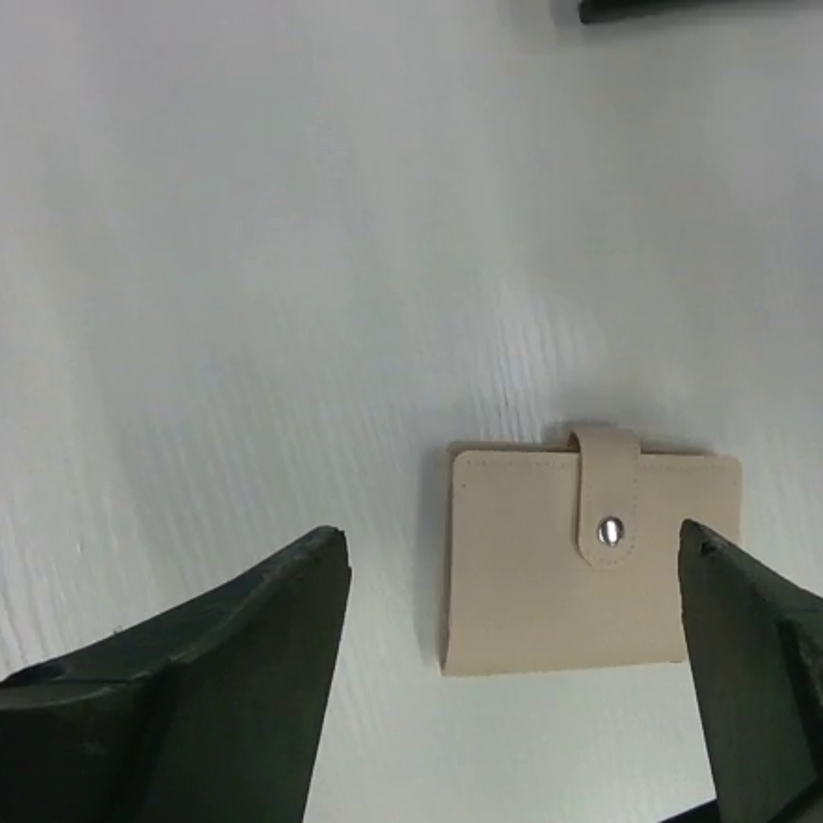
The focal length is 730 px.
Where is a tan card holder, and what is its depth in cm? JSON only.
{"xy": [563, 539], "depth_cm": 24.6}
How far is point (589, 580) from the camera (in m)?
0.250
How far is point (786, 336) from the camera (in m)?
0.279
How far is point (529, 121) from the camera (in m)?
0.243
